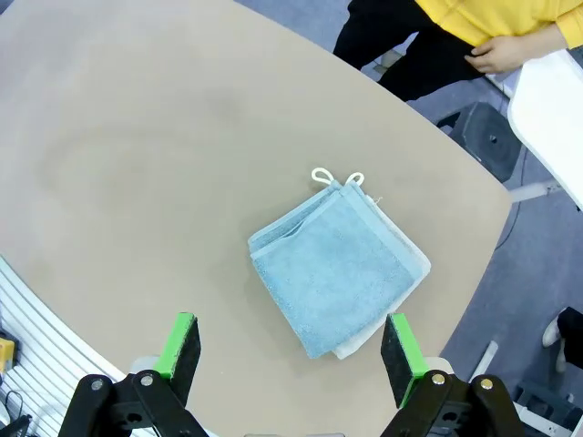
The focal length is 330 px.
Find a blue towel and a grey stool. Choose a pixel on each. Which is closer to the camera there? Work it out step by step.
Blue towel: at (331, 263), depth ≈ 41.7 cm
Grey stool: at (483, 131), depth ≈ 102.9 cm
Compare the depths: 41.7 < 102.9
Closer: blue towel
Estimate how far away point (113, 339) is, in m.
0.416
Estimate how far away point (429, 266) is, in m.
0.447
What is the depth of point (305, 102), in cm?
48.1
